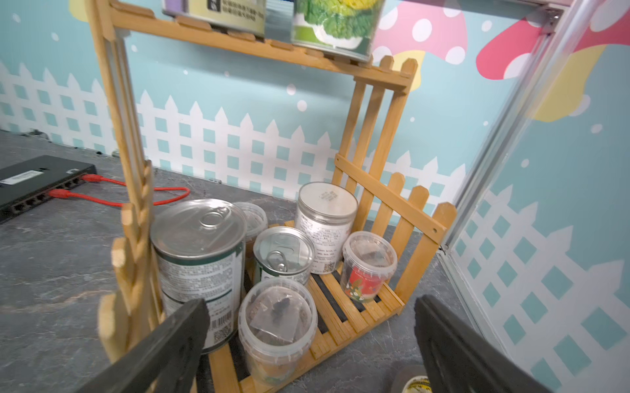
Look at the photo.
> Align with the white-lidded silver canister at <326, 205>: left or right? Reply in plain English.
The white-lidded silver canister at <326, 205>? right.
> Align with the tin at <283, 246>: left or right? Reply in plain English.
The tin at <283, 246>? left.
> If I'm looking through this camera, how far away is the white-lidded silver canister at <326, 205>? Reply in plain English.
About 30.3 centimetres from the camera.
> The tin at <283, 246> is how far from the camera? Reply in plain English.
I'd estimate 28.1 centimetres.
